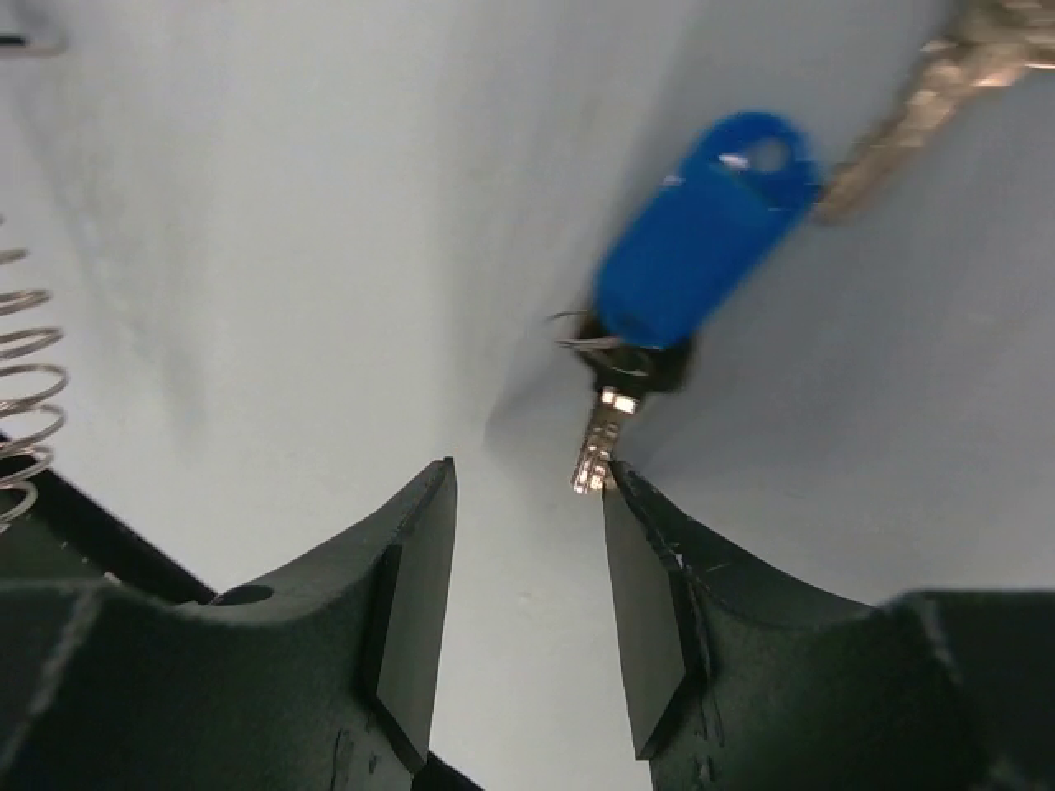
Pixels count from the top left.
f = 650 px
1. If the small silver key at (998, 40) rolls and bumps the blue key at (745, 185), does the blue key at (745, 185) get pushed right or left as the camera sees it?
Left
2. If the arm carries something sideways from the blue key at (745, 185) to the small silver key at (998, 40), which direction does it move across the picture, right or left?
Right
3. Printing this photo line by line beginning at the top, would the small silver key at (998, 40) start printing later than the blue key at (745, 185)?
No
